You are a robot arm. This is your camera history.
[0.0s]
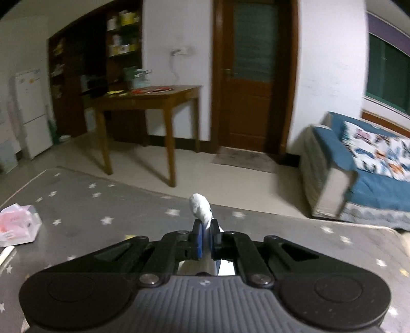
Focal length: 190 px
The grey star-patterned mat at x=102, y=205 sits 0.41 m from the camera.
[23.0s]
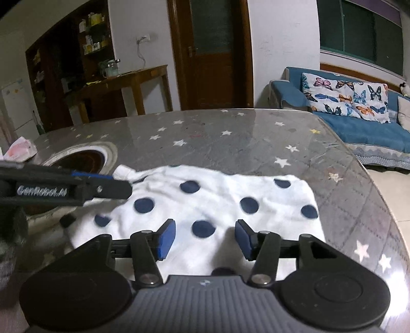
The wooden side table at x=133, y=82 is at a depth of 1.37 m.
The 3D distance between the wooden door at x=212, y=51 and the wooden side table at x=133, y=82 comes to 1.16 m.
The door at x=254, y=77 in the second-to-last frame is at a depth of 1.85 m.
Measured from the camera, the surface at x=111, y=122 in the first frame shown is 2.45 m away.
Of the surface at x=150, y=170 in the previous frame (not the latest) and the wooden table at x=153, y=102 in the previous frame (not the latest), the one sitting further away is the surface at x=150, y=170 in the previous frame (not the latest).
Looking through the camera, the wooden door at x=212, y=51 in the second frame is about 1.94 m away.
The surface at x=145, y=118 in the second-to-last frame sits 2.25 m from the camera.
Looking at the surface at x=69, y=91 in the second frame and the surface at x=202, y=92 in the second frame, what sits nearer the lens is the surface at x=202, y=92 in the second frame.
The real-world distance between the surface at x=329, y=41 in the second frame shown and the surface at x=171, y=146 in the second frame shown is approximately 3.00 m.
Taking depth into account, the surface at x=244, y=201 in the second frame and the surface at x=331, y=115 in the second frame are 1.68 m apart.
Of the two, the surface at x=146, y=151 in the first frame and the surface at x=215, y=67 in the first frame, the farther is the surface at x=146, y=151 in the first frame.
